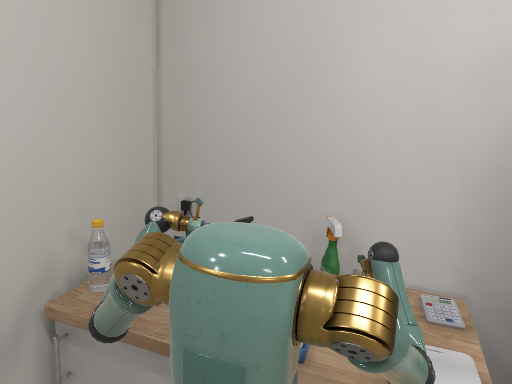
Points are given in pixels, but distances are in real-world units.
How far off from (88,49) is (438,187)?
1.130 meters

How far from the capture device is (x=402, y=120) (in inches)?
46.21

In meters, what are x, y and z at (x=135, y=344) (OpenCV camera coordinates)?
(-0.304, 0.384, 0.963)

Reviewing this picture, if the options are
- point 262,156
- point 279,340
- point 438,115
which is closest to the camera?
point 279,340

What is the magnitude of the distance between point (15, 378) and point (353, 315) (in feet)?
3.348

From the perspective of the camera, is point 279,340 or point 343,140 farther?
point 343,140

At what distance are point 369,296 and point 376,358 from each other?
0.263 feet

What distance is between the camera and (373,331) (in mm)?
467

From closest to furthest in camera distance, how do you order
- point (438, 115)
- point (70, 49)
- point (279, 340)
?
point (279, 340) → point (70, 49) → point (438, 115)

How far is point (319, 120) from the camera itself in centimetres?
126.3

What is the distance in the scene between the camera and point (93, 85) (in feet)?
3.801

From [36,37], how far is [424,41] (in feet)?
3.454

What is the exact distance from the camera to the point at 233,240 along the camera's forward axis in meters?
0.502

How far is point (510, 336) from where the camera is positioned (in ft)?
3.912

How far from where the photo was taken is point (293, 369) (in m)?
0.548

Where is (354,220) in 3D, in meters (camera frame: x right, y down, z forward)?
(0.332, 0.096, 1.290)

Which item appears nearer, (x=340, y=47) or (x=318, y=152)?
(x=340, y=47)

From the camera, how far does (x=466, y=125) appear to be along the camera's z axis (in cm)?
111.6

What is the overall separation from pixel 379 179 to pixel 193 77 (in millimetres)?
747

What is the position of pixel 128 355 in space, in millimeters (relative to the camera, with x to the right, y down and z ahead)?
(-341, 437, 1023)

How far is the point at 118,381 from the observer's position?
105.8 centimetres

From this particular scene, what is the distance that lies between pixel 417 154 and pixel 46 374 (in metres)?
1.302
